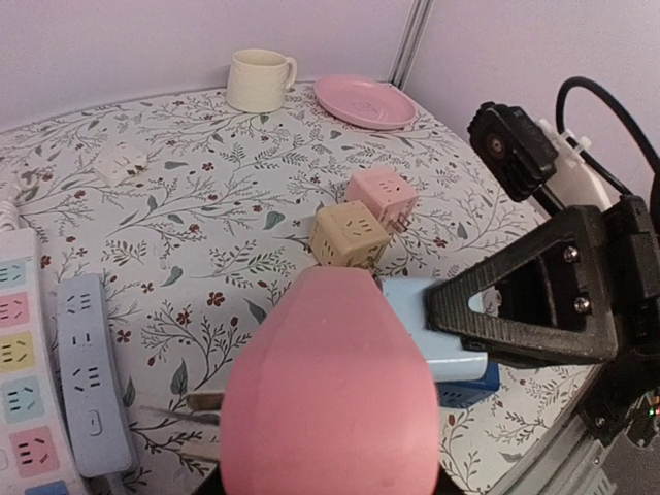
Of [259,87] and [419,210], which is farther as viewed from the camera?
[259,87]

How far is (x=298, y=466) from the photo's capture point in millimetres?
42

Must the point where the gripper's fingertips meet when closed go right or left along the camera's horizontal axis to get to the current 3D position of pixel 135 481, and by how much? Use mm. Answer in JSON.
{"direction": "left", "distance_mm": 142}

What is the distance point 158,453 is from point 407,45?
888mm

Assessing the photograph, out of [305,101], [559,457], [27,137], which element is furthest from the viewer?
[305,101]

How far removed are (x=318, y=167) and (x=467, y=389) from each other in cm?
34.2

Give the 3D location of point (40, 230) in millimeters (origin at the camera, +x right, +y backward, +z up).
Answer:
(-327, -309, 14)

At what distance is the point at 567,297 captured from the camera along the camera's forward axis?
12.0 centimetres

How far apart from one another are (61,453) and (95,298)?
133 mm

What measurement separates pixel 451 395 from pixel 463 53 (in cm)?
69.0

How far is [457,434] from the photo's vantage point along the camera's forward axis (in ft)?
0.881

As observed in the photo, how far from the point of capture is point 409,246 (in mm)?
415

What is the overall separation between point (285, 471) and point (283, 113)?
0.580m

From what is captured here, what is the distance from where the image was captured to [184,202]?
384 millimetres

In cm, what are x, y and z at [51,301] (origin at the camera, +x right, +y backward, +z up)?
(-26.6, -26.3, -5.7)

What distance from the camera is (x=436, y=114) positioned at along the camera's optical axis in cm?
76.5

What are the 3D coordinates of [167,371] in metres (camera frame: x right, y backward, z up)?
(-0.132, -0.257, -0.107)

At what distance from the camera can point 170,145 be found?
1.474 ft

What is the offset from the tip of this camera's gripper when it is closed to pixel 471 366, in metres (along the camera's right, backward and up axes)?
(0.053, -0.024, 0.006)

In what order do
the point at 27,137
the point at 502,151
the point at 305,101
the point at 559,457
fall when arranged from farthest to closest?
1. the point at 305,101
2. the point at 27,137
3. the point at 559,457
4. the point at 502,151

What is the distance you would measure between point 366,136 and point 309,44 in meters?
0.264

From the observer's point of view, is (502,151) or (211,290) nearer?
(502,151)

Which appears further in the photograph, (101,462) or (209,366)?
(209,366)

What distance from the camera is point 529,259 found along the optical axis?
12.8cm

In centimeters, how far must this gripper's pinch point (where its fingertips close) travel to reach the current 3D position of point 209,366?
20.8

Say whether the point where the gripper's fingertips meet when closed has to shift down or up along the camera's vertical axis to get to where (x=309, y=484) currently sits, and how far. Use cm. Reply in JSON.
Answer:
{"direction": "up", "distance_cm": 1.8}

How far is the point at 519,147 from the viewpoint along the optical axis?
0.524ft
